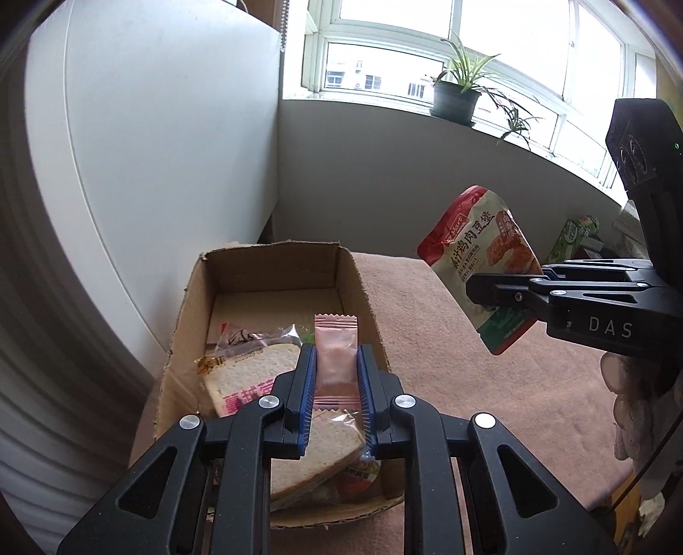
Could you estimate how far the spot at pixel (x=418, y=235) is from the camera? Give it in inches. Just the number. 32.8
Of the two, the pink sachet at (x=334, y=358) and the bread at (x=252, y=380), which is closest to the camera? pink sachet
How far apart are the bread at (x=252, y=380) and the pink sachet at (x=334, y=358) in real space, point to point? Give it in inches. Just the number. 3.2
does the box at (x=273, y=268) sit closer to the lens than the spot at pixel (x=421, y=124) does yes
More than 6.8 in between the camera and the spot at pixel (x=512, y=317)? no
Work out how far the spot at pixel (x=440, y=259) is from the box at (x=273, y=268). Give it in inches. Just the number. 7.7
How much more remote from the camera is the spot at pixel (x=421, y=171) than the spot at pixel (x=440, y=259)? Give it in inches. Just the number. 20.9
